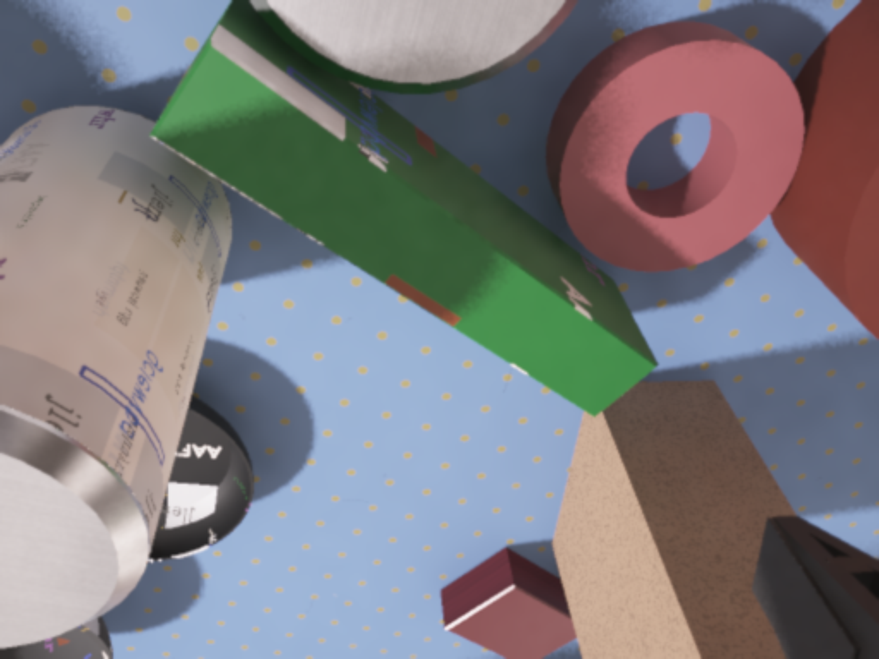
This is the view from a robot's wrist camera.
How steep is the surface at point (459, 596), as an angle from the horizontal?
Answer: 90°
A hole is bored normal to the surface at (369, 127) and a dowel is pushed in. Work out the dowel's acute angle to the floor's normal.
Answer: 90°
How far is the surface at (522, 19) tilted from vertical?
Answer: 90°
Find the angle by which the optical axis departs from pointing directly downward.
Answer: 37°
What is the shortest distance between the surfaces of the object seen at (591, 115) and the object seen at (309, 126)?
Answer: 0.7 cm
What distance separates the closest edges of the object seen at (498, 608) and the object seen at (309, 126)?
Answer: 12.5 cm
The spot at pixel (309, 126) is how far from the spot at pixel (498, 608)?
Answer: 24.5 cm
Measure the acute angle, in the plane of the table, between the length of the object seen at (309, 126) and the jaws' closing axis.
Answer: 41°
